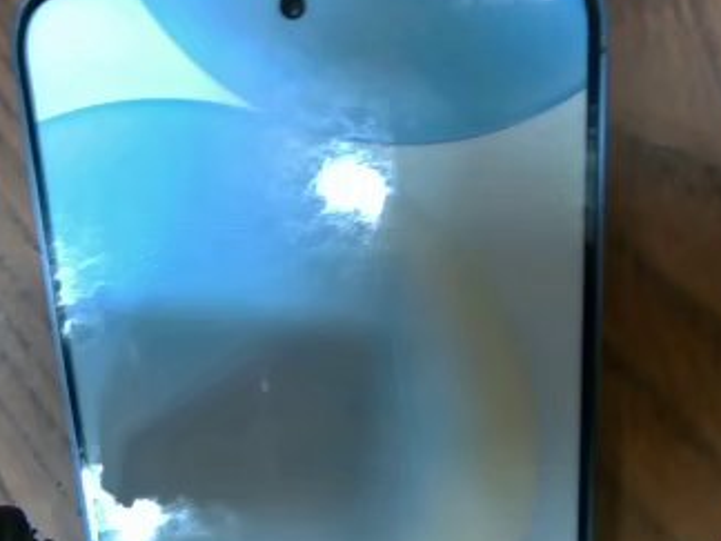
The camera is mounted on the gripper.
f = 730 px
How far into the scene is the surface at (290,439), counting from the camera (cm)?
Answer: 10.2
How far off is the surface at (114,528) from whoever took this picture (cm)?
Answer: 11.0
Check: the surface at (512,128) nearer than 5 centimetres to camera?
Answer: Nope.
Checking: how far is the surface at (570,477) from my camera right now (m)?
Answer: 0.099
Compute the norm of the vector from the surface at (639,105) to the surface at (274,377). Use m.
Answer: 0.063
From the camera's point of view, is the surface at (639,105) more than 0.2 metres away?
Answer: Nope.
